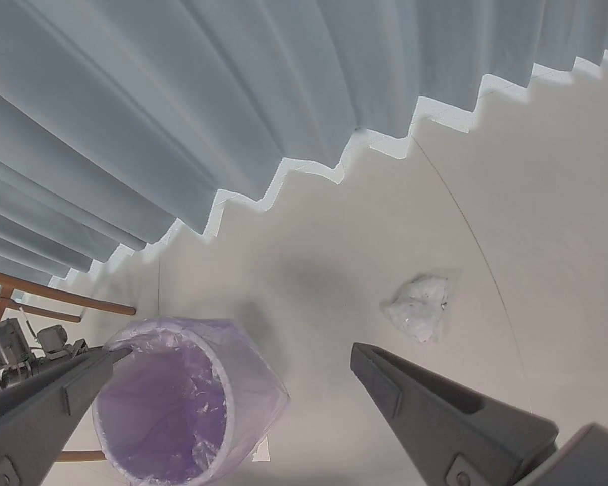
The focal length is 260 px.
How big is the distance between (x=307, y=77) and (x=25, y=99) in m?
0.489

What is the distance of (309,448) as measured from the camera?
1.462 ft

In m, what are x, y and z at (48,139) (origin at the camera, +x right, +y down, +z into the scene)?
(-0.526, -0.220, 0.346)

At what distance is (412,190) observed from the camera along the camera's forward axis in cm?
58.1

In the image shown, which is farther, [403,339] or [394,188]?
[394,188]

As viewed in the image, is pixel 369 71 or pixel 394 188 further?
pixel 394 188

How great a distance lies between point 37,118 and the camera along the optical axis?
0.824ft

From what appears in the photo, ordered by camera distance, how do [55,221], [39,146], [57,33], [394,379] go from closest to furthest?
[394,379] < [57,33] < [39,146] < [55,221]

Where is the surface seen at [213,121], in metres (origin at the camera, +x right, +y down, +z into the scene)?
(-0.164, -0.232, 0.441)

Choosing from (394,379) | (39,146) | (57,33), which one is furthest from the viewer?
(39,146)

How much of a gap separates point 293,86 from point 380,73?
180 millimetres

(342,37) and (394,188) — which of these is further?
(394,188)

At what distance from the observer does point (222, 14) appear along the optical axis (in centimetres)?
29.8

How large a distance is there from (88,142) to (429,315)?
679 mm

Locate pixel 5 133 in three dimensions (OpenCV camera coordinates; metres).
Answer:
(-0.567, -0.214, 0.261)

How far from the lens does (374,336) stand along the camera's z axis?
49.9 cm

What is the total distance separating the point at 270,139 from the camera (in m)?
0.616

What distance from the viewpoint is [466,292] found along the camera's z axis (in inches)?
18.74

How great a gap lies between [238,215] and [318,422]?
0.534 metres

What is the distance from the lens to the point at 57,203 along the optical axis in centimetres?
43.7

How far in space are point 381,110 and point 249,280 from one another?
1.628 feet

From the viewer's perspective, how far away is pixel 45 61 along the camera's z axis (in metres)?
0.232

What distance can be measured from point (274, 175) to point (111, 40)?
0.503 m
